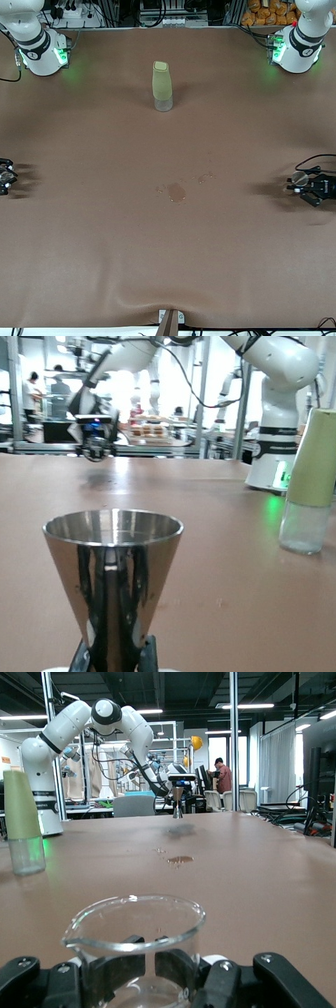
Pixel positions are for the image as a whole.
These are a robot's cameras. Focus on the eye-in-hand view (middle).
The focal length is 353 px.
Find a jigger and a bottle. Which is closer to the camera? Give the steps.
Jigger: at (112, 558), depth ~ 10.5 cm
Bottle: at (310, 479), depth ~ 56.3 cm
Comparison: 10.5 < 56.3
Closer: jigger
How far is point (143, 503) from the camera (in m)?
0.870
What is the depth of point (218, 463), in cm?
158.6
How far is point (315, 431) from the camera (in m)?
0.551
